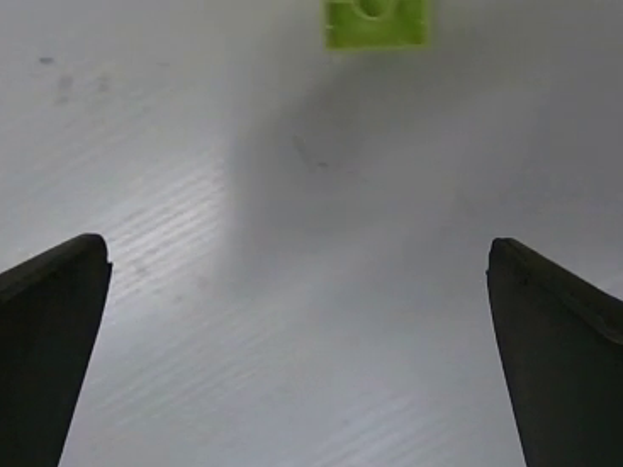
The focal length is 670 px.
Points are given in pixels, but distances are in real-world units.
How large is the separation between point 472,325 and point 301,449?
0.07 m

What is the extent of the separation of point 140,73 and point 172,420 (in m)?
0.12

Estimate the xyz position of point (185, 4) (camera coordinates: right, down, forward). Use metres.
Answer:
(-0.042, -0.077, 0.217)

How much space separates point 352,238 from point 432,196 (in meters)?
0.03

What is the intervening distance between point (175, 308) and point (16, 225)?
0.209 feet

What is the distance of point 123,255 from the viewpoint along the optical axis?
23.6 cm

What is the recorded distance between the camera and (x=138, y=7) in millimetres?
218

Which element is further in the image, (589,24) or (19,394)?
(589,24)

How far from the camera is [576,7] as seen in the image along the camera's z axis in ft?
0.68

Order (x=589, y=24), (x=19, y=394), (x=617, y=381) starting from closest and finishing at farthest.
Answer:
1. (x=617, y=381)
2. (x=19, y=394)
3. (x=589, y=24)

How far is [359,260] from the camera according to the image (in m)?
0.23

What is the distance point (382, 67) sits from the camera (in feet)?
0.71

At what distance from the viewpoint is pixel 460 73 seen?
0.704ft

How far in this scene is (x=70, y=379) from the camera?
5.27 inches

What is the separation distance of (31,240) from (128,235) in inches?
1.39

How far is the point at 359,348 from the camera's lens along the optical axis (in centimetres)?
23.6

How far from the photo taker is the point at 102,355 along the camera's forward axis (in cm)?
24.4

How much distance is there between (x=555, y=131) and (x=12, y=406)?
178 millimetres

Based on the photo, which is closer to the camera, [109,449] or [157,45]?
[157,45]

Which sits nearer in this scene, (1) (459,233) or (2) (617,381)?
(2) (617,381)

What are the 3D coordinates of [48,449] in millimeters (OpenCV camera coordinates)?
(-47, 39, 124)

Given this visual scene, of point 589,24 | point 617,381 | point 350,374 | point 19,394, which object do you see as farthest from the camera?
point 350,374

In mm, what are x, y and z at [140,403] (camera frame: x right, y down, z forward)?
(-62, 60, 246)
